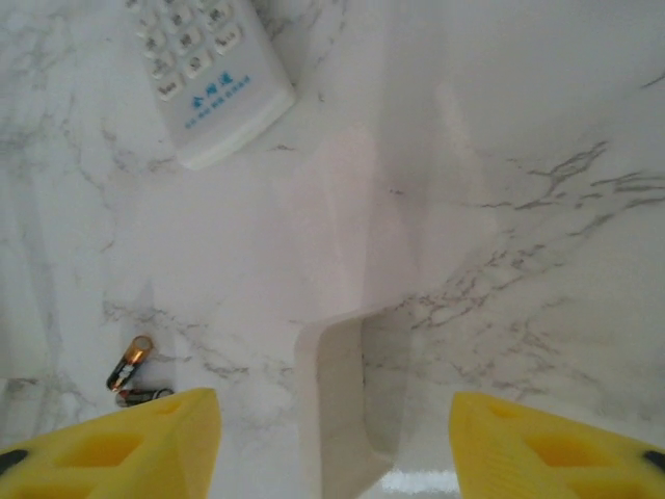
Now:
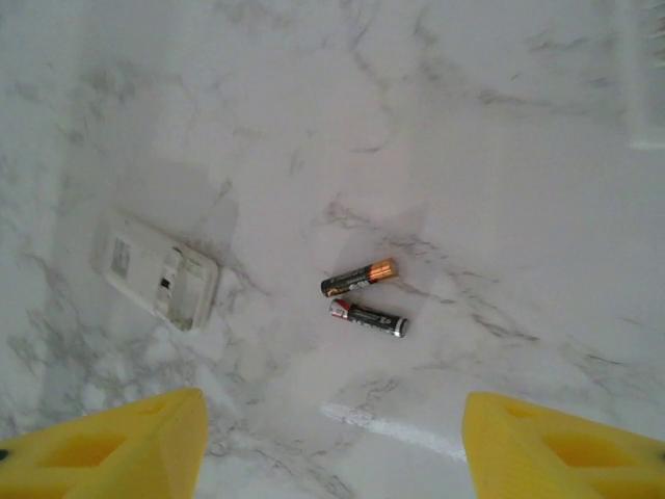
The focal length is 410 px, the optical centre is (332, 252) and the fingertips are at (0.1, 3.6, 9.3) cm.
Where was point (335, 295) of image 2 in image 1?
[119, 388]
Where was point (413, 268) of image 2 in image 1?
[160, 338]
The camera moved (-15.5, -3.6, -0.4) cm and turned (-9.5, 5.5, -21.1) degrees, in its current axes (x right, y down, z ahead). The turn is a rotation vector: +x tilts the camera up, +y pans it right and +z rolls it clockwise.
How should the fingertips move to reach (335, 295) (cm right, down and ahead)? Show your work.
Match in image 1: (119, 388)
Lens distortion: small
With the camera's turn undone = (119, 388) rotated by (9.5, -5.5, 21.1) degrees = (49, 229)
Parallax in x = 49 − 335 = -286 px
Pixels from centre = 49 − 332 = -283 px
Depth = (focal length × move right − pixels from centre × move ahead) ÷ parallax = (410 × (-15.5) − (-283) × (-0.4)) ÷ (-286) = (-6355 − 113.2) ÷ (-286) = -6468.2 ÷ (-286) = 22.6 cm
Right of the camera = (x − centre x) × depth ÷ focal length = (335 − 332) × 22.6 ÷ 410 = 0.2 cm
Down from the camera = (y − centre y) × depth ÷ focal length = (295 − 252) × 22.6 ÷ 410 = 2.4 cm
Offset = (right, down, depth) − fingertips = (0.2, 2.4, 22.6) − (0.1, 3.6, 9.3) = (0.1, -1.2, 13.3) cm
Between the fingers? no
